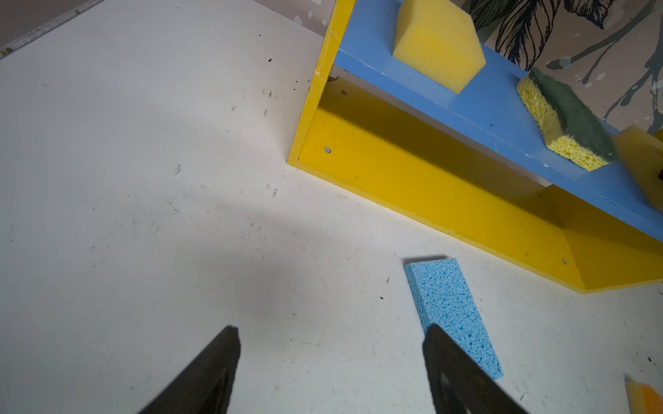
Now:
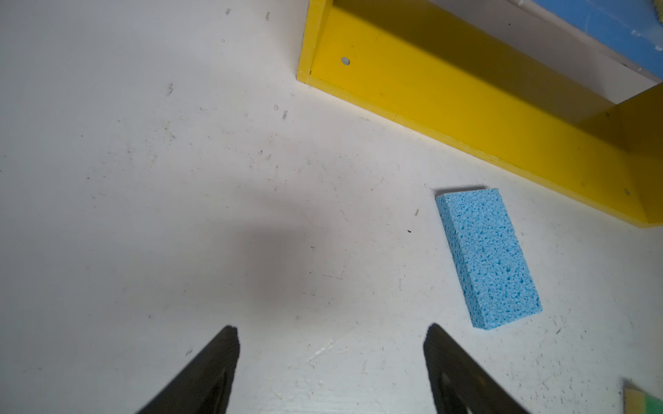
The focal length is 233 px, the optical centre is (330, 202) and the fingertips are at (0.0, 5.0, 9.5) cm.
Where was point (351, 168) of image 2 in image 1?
[330, 239]
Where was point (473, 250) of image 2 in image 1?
[438, 316]
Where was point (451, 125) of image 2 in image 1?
[414, 203]
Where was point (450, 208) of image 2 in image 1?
[416, 277]
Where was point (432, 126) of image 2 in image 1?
[398, 204]
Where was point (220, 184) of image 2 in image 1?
[214, 254]
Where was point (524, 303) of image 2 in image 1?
[486, 368]
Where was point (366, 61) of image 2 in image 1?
[345, 151]
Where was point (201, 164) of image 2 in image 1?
[198, 235]
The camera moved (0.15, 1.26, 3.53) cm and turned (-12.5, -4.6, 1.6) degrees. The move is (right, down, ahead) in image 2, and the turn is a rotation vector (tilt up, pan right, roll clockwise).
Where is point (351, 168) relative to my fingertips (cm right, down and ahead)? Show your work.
Same point in image 1: (330, 239)
Lens distortion: small, but non-square pixels can throw off triangulation
Depth ≈ 22.9 cm
Right of the camera = (x − centre x) × depth ÷ focal length = (351 − 330) × 22.9 ÷ 233 = 2.1 cm
Down from the camera = (y − centre y) × depth ÷ focal length = (168 − 202) × 22.9 ÷ 233 = -3.3 cm
From the fingertips = (right, down, depth) − fingertips = (2.1, -3.3, 22.9) − (0.0, 5.0, 9.5) = (2.1, -8.3, 13.4) cm
Between the fingers? no
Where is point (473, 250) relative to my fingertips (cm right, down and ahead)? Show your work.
Same point in image 1: (438, 316)
Lens distortion: small
With the camera's turn undone = (438, 316) rotated by (12.5, 4.6, -1.6) degrees = (455, 258)
Parallax in x = 455 − 473 = -18 px
Pixels from centre = 455 − 330 = 125 px
Depth = (focal length × move right − pixels from centre × move ahead) ÷ parallax = (233 × 0.15 − 125 × 3.53) ÷ (-18) = (34.95 − 441.25) ÷ (-18) = -406.3 ÷ (-18) = 22.6 cm
Right of the camera ≈ 13.9 cm
Down from the camera ≈ 4.4 cm
From the fingertips = (right, down, depth) − fingertips = (13.9, 4.4, 22.6) − (0.0, 5.0, 9.5) = (13.9, -0.6, 13.1) cm
Between the fingers? no
